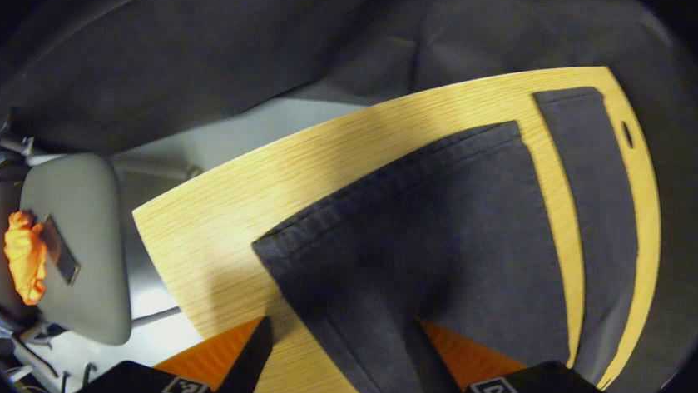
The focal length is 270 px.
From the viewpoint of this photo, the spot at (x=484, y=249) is 6.5 inches away.
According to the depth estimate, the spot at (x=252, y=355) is 4.0 inches from the camera.
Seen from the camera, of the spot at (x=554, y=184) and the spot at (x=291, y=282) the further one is the spot at (x=554, y=184).
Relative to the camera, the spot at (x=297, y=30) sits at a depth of 19.2 inches.
